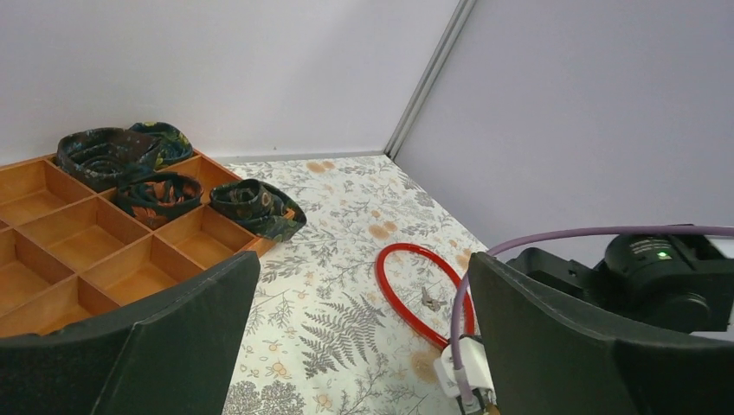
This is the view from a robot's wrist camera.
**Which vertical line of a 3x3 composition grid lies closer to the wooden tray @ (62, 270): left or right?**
left

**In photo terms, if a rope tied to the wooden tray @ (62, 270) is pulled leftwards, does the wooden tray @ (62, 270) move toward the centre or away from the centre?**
away from the centre

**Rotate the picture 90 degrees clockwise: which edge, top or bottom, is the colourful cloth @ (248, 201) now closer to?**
top

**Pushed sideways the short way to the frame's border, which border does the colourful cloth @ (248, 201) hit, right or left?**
left

